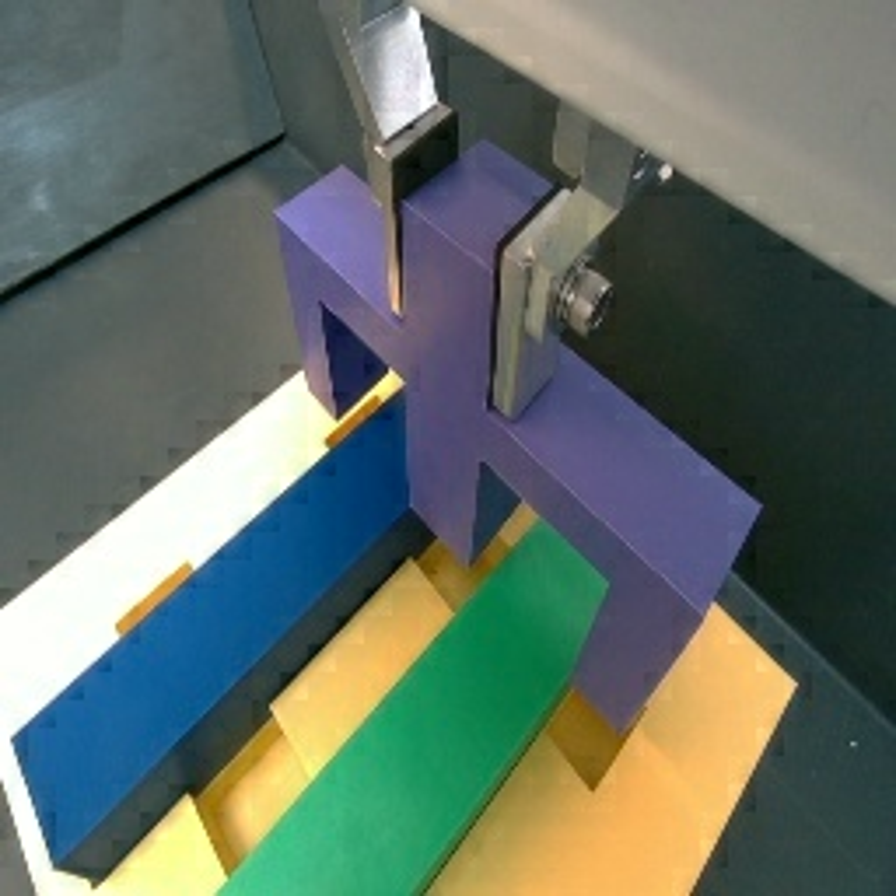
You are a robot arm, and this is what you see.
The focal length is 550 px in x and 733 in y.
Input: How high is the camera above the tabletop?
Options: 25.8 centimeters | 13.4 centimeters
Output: 25.8 centimeters
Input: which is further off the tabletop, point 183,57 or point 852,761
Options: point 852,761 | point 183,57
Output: point 183,57
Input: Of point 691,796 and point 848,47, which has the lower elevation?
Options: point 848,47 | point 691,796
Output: point 691,796
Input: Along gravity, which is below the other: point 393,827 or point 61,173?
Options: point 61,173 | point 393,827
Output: point 61,173
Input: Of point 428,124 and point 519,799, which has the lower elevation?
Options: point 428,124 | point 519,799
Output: point 519,799
